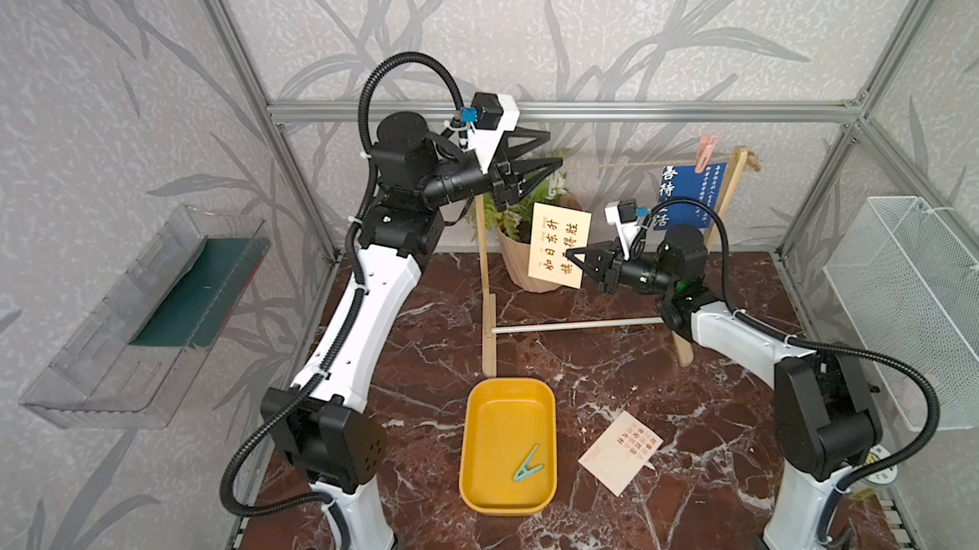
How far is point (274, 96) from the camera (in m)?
0.948
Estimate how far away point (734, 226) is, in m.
1.226
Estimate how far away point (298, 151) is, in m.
1.039
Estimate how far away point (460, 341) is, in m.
1.058
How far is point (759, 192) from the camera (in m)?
1.144
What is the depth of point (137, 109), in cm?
67.9
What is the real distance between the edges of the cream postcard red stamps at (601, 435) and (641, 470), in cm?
9.3
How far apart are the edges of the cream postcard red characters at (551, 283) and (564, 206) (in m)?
0.142
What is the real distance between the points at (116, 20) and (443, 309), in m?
0.716
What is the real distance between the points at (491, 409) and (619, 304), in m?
0.390
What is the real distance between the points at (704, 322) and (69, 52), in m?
0.877
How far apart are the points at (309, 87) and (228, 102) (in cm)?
14.5
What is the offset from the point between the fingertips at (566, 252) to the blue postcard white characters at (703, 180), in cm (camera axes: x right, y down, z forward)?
21.9, -11.3, -4.9
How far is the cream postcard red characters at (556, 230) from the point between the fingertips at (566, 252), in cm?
4.1
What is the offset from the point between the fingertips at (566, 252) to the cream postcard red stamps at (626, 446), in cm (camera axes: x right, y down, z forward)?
11.8, 35.9, 7.3
